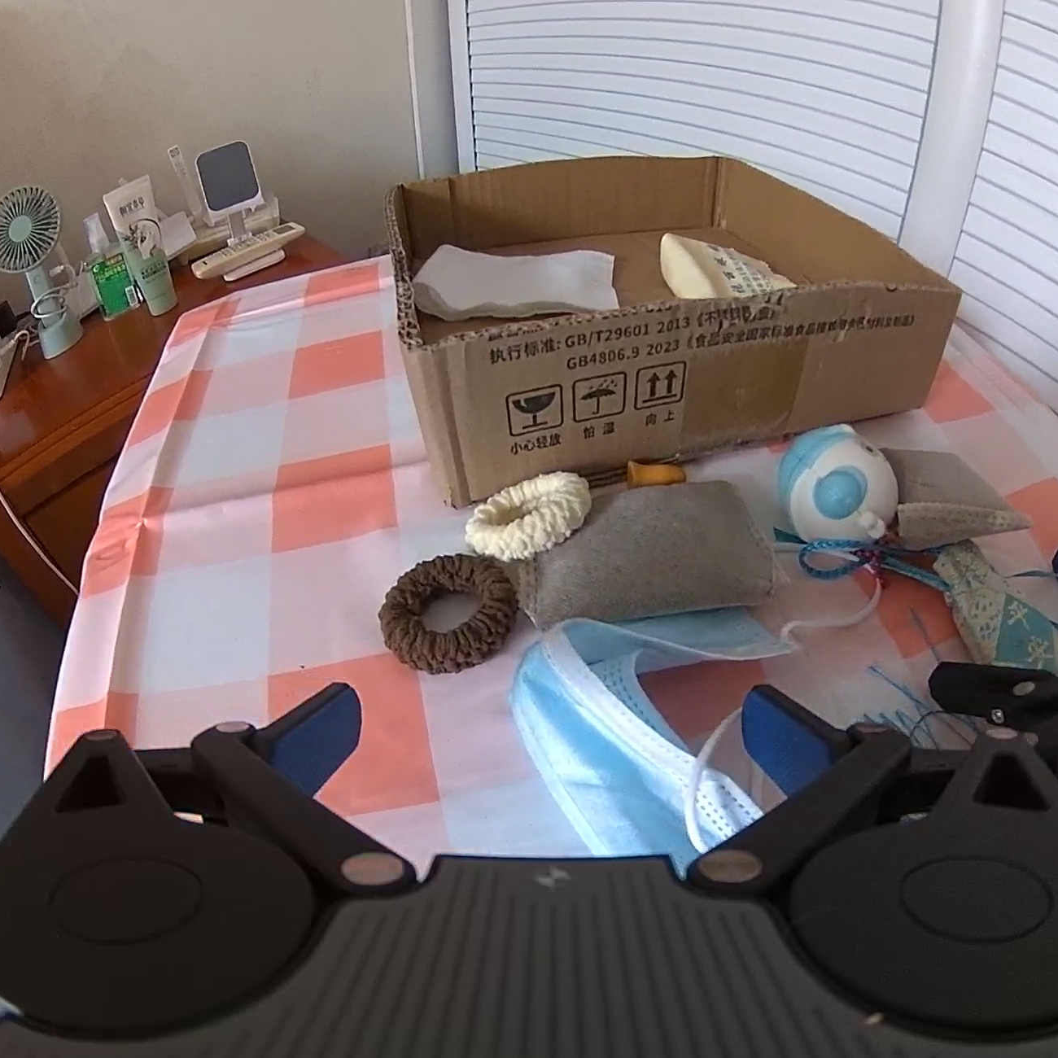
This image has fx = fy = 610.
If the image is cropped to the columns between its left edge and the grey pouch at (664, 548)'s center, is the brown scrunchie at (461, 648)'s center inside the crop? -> yes
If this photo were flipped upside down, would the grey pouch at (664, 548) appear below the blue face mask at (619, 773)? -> yes
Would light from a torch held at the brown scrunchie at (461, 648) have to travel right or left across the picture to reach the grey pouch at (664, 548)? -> right
